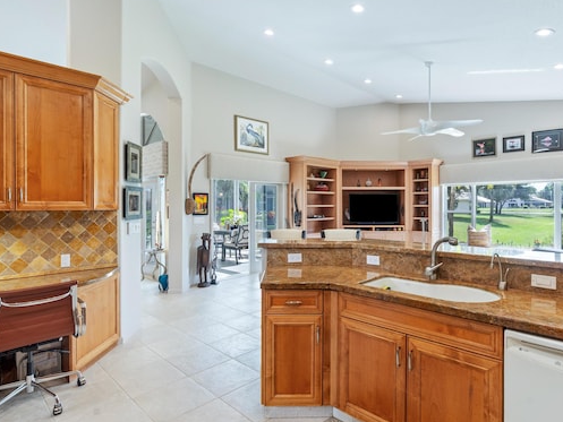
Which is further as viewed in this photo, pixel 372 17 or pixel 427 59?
pixel 427 59

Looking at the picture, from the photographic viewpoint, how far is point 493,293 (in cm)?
204

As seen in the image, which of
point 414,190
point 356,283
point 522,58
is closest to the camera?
point 356,283

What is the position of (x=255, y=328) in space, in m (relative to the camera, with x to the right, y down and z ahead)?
(-0.30, 1.40, 4.19)

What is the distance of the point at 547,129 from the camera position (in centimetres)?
646

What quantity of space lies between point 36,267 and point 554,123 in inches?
323

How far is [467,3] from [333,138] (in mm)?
5433

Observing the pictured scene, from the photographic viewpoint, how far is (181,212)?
597cm

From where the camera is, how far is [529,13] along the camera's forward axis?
3.48 meters

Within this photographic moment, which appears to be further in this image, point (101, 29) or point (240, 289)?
point (240, 289)

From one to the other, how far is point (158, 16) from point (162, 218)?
11.7 ft

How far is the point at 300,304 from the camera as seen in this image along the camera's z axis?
2.35 metres

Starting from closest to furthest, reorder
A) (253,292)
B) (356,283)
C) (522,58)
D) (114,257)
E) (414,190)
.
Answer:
(356,283) < (114,257) < (522,58) < (253,292) < (414,190)

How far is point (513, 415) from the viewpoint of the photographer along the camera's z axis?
5.07 feet

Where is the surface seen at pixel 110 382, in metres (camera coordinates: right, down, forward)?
(-1.40, 1.42, 2.94)

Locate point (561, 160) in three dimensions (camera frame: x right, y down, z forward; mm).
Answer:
(5018, -911, 6128)

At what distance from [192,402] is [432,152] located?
24.0 ft

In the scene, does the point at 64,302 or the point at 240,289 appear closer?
the point at 64,302

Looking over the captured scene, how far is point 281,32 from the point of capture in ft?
15.9

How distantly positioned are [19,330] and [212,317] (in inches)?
94.6

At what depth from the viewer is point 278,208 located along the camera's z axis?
782cm

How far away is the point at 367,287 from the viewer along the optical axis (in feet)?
7.00

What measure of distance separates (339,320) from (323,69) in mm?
5137
